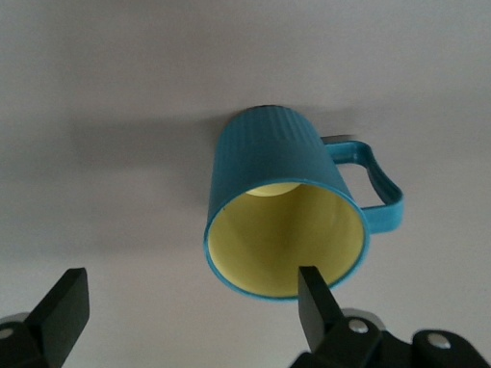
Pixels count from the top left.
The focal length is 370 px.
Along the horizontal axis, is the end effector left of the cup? Yes
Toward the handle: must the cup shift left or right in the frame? right
